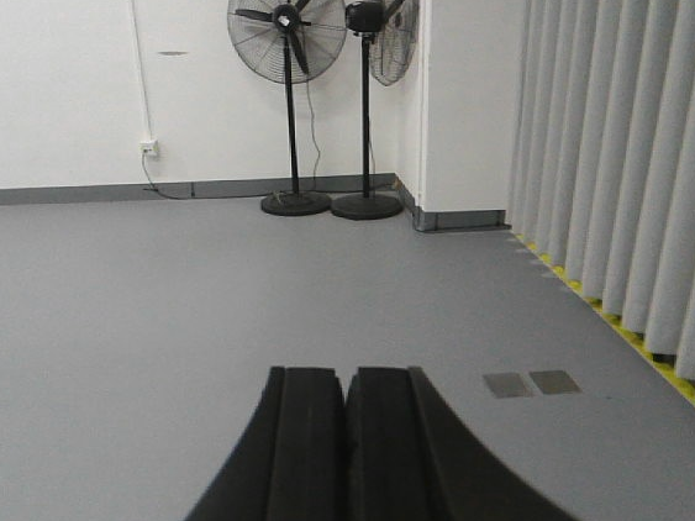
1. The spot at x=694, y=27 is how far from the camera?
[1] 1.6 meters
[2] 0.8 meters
1
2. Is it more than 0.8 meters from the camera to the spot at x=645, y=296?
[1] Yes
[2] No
1
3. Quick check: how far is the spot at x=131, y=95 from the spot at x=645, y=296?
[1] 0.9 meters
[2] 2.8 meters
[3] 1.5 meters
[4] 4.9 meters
2
